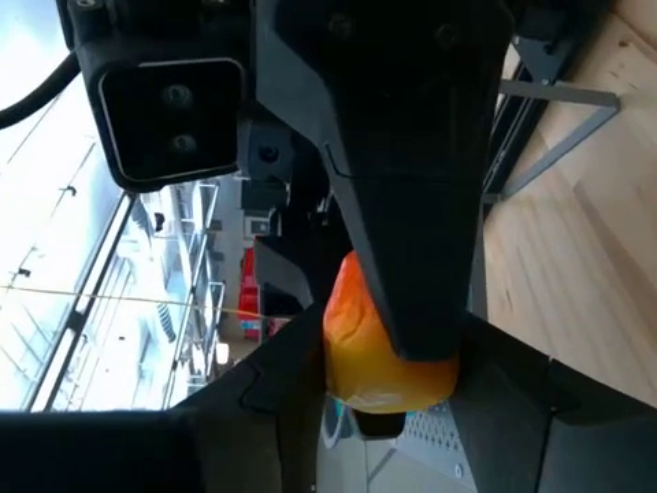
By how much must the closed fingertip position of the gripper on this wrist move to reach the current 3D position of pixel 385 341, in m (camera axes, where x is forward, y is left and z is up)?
(-0.030, 0.004, 0.003)

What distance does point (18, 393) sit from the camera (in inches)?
144.23

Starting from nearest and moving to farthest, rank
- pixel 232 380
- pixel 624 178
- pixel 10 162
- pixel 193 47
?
pixel 232 380 → pixel 193 47 → pixel 624 178 → pixel 10 162

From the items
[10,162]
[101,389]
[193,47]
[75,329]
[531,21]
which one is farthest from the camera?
[101,389]

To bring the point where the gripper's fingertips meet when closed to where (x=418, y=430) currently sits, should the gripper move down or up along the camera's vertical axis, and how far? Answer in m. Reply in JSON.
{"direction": "down", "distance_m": 0.147}

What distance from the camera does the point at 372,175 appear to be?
8.5 centimetres

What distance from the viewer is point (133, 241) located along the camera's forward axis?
4879 mm

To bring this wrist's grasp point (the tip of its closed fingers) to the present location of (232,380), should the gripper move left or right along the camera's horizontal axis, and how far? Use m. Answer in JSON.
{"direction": "left", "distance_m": 0.029}

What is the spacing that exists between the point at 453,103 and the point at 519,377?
57 millimetres

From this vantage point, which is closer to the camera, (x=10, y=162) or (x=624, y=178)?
(x=624, y=178)

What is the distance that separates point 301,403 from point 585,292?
1.393ft

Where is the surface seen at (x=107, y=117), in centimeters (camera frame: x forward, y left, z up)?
(13.9, 6.8, 4.0)

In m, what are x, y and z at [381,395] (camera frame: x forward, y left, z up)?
(0.081, -0.010, -0.027)

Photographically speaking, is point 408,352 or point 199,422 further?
point 408,352

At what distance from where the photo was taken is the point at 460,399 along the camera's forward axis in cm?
8.8

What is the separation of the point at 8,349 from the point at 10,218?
3.465 feet

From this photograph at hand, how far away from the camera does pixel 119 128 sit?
0.469ft

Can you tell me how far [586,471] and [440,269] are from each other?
39 mm

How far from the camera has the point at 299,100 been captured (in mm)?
98

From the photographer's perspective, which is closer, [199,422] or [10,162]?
[199,422]

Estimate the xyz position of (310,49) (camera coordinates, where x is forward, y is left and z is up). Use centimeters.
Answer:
(9.2, 0.4, 4.0)

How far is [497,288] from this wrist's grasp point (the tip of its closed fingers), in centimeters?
53.1

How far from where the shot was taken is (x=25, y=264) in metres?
3.75

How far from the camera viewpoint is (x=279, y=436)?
6.1 centimetres

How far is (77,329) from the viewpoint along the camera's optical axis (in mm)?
3916

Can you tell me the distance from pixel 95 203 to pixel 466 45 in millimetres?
4951

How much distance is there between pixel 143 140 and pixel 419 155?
10.2 cm
